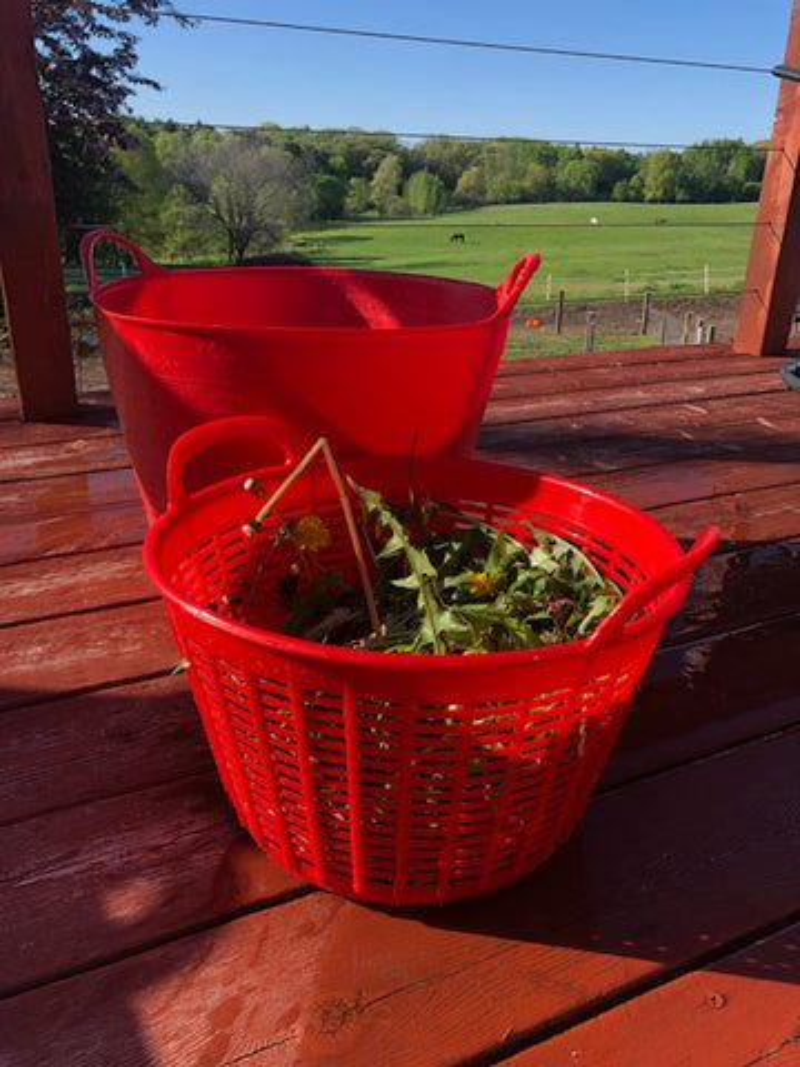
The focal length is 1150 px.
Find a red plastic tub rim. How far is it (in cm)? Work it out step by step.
Position in the image: (303, 274)
Opposite edges: (90, 283), (516, 301)
Apparent span = sqrt((516 - 90)**2 + (301 - 283)**2) = 426 px
Real span ~ 51.5 cm
Distance from the camera = focal length * real span / apparent span = 1150 * 51.5 / 426 = 139.0 cm
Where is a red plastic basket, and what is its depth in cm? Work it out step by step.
Position in the image: (407, 716)
Opposite edges: (181, 650), (621, 716)
Apparent span = sqrt((621 - 181)**2 + (716 - 650)**2) = 445 px
Real span ~ 33.6 cm
Distance from the camera = focal length * real span / apparent span = 1150 * 33.6 / 445 = 86.8 cm
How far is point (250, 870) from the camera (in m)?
0.948
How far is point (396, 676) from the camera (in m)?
0.786
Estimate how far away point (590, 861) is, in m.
0.965
